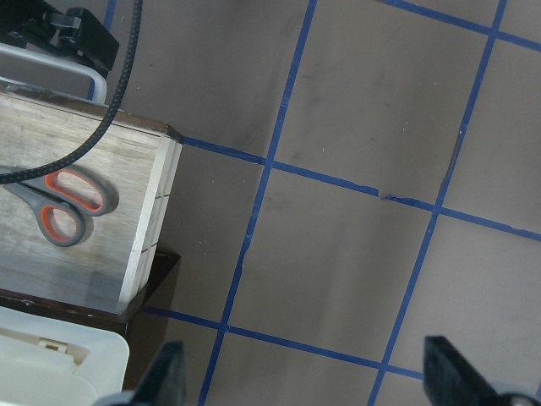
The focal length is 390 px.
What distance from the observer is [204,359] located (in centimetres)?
55.9

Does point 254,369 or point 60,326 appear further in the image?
point 254,369

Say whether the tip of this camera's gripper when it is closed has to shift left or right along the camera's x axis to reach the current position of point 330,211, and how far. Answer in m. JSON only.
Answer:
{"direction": "right", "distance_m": 0.069}

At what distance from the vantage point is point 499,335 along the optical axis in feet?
1.85

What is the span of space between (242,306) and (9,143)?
0.34 meters

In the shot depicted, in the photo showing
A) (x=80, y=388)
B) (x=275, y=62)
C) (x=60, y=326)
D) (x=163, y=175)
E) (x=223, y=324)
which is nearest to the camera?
(x=80, y=388)

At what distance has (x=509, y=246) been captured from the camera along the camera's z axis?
0.55 meters

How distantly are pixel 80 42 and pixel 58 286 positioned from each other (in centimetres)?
24.3

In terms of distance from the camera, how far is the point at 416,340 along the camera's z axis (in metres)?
0.56

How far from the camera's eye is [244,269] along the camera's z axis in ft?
1.78

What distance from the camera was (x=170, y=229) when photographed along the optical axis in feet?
1.75

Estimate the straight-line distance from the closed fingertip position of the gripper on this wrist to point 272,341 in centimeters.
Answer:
42.1

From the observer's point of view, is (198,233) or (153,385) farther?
(198,233)

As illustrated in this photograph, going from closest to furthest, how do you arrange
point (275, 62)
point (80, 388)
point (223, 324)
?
point (80, 388), point (275, 62), point (223, 324)

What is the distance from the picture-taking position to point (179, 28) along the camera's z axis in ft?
1.63

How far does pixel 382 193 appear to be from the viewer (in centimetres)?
53.3

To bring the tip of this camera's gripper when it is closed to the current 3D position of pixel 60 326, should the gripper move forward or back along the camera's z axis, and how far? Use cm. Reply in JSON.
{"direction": "forward", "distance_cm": 15.9}

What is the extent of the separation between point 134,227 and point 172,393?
1.000 ft

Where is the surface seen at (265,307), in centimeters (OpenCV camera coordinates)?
(-0.9, 14.4, 55.1)

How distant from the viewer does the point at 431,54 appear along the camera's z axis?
1.670ft

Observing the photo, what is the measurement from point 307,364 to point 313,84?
39.1 cm

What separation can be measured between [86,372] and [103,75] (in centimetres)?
27.1

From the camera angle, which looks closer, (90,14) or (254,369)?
(90,14)

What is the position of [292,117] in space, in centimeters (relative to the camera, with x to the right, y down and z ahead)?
(2.7, -11.5, 51.6)

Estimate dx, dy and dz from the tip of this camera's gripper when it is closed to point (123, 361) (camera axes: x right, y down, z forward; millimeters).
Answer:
(-133, 71, 161)

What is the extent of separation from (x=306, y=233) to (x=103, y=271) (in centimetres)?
25.9

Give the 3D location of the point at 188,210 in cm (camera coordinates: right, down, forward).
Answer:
(-11.3, 0.8, 53.0)
